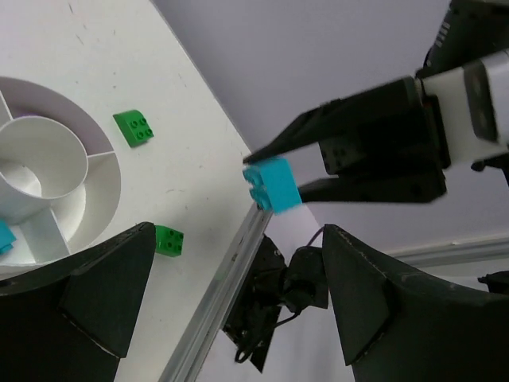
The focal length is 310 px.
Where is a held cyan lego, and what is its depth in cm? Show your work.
Pixel: (272, 184)
Endpoints: (263, 161), (281, 213)
Span in pixels = √((281 - 263)² + (213 - 161)²) = 55 px
True span ≈ 3.6 cm
Distance = focal length × true span / span in pixels = 310 × 3.6 / 55 = 20.3 cm
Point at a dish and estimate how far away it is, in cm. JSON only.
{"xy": [111, 182], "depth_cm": 30.0}
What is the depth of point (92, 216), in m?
0.305
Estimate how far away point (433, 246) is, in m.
0.708
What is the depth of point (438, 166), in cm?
19.7
